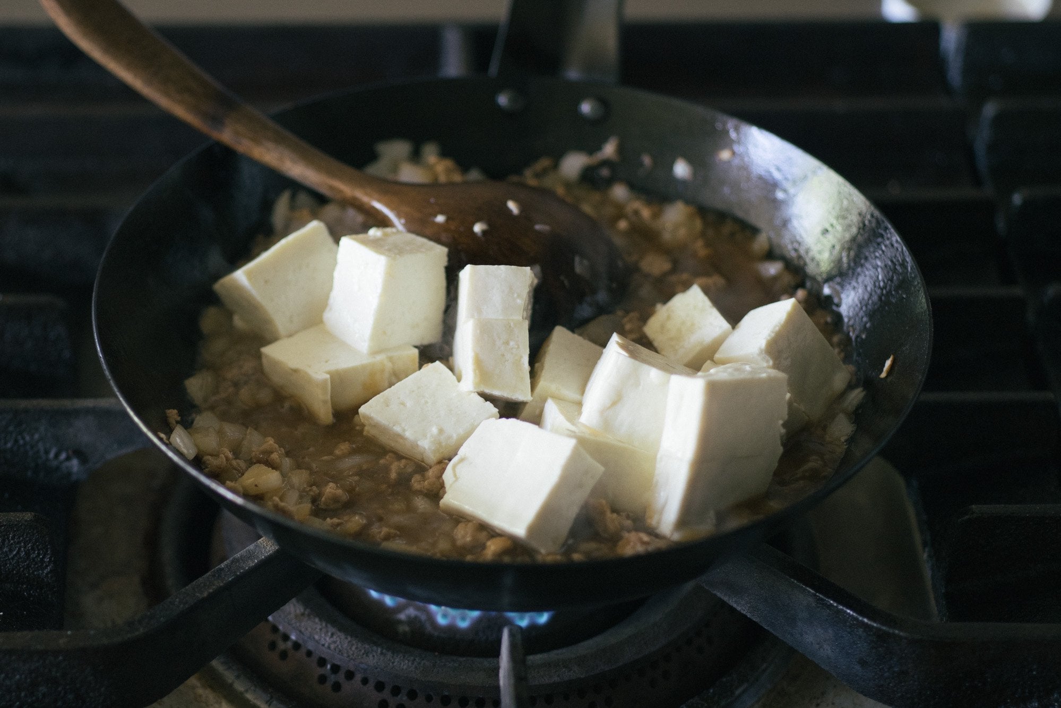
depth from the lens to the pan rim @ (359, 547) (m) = 0.373
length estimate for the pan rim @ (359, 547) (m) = 0.230
